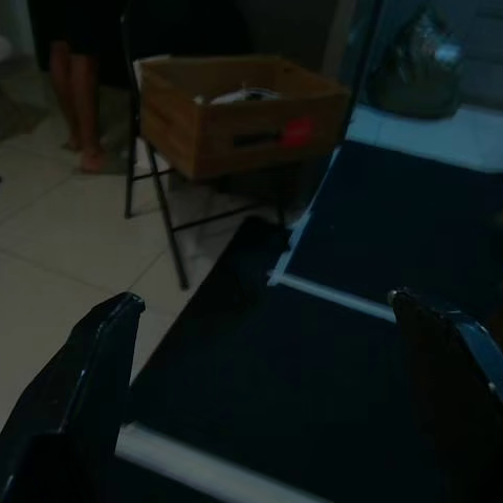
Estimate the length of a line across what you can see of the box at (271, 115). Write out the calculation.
Physical size ≈ 51.4 cm
Endpoints: (141, 119), (344, 114)
Size in the image = √((344 - 141)² + (119 - 114)²) = 203 px
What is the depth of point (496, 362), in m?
0.075
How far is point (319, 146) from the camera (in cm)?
112.8
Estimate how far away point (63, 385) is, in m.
0.072
